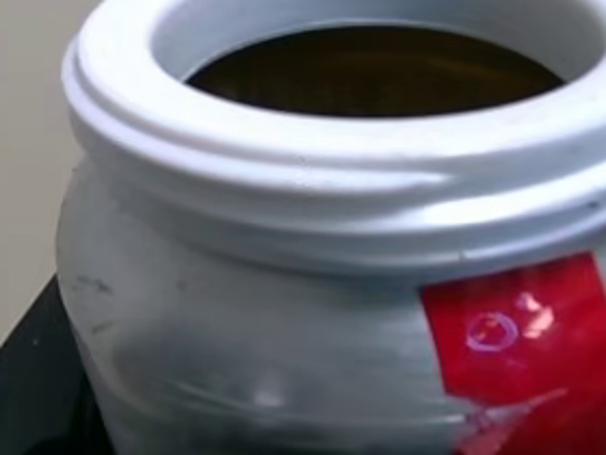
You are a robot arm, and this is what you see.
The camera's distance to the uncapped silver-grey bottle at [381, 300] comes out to 7 cm.
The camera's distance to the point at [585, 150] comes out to 6 cm.
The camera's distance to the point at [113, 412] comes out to 8 cm.
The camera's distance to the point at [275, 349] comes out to 7 cm.
